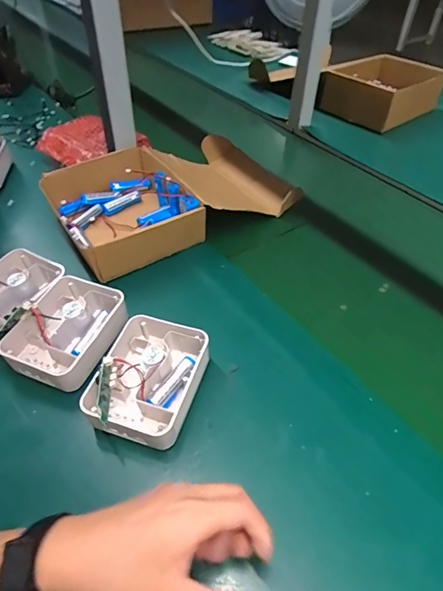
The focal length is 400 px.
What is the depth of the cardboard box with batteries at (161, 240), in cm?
66.9
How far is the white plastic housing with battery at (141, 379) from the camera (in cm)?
43.7
